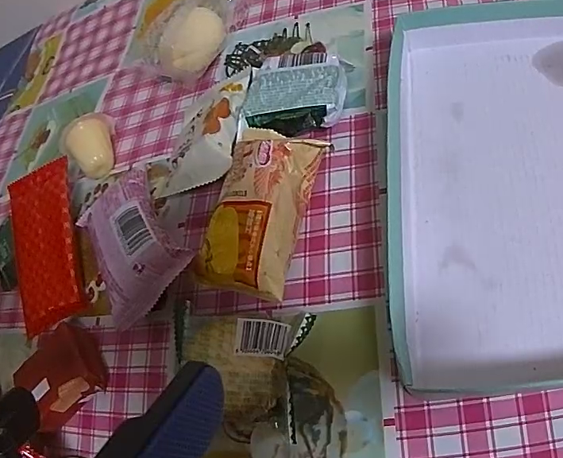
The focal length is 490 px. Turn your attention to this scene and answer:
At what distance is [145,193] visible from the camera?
299 mm

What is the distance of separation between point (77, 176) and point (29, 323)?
0.129 meters

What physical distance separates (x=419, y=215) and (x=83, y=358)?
20.6 cm

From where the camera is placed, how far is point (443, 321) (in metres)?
0.213

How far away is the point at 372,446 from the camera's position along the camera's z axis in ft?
0.659

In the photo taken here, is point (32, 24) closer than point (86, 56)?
No

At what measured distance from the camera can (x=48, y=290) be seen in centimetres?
30.4

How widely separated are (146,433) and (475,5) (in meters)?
0.293

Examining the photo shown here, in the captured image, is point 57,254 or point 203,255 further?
point 57,254

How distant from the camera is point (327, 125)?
0.283m

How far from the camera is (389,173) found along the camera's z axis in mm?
231

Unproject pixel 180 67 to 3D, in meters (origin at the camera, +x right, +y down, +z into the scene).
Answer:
(-0.082, -0.119, 0.357)

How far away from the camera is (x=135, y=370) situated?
26.9cm

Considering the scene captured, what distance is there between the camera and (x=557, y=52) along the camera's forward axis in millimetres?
260

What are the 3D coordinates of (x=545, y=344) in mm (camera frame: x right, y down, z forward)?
(114, 53, 189)

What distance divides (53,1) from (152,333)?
1.739 feet

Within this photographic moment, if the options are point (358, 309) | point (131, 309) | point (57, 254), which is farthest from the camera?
point (57, 254)
